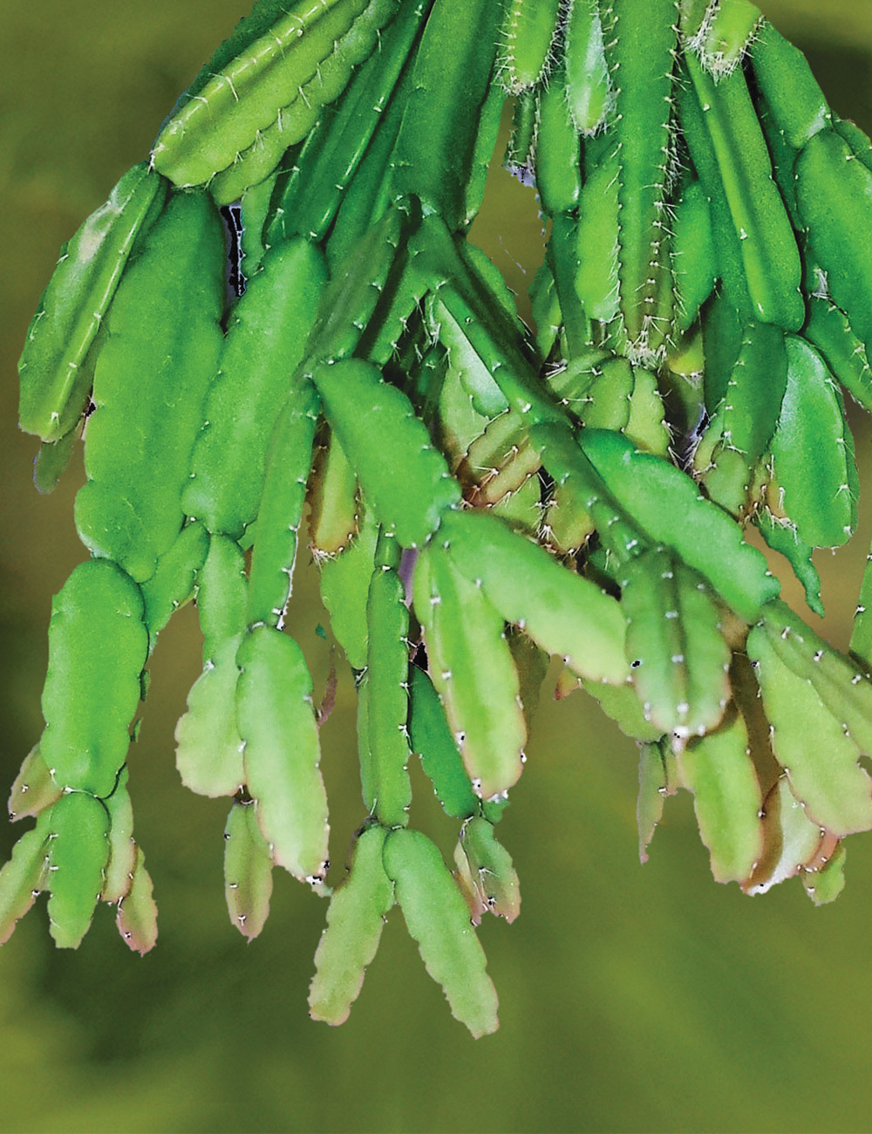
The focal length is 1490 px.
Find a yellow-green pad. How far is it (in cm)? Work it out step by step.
Position in the image: (283, 751)
Edges: (263, 626), (306, 880)
Size in pixels = √((306 - 263)² + (880 - 626)²) = 258 px
Physical size ≈ 4.6 cm
Distance = focal length · physical size / size in pixels = 1490 · 4.6 / 258 = 26.6 cm
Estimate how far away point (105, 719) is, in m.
0.295
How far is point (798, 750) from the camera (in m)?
0.263
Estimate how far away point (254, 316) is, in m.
0.311
